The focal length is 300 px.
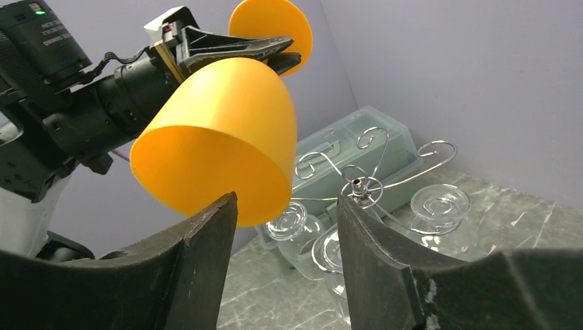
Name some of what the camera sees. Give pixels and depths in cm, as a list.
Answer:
- black motor housing (42,33): 21.4 cm

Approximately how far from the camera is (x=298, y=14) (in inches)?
9.58

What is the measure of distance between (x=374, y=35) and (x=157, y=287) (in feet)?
2.647

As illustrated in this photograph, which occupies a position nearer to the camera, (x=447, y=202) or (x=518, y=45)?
(x=447, y=202)

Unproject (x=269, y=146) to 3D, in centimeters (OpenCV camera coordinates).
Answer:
(-1.3, -0.8, 13.9)

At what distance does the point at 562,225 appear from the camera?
56.8 centimetres

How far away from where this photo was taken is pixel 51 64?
217 mm

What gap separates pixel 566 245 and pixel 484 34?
0.414 meters

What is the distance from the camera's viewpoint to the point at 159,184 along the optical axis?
15.7 centimetres

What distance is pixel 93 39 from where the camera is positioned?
63.0 cm

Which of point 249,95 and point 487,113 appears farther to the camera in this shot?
point 487,113

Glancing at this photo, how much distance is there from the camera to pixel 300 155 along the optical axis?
73.6cm

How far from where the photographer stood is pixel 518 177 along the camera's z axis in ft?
2.135

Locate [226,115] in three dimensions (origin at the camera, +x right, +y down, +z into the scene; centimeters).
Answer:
(-3.2, -2.1, 13.4)

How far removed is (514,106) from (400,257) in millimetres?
649

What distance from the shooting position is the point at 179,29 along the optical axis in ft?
0.888

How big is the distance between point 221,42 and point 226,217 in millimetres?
185

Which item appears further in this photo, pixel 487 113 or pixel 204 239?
pixel 487 113
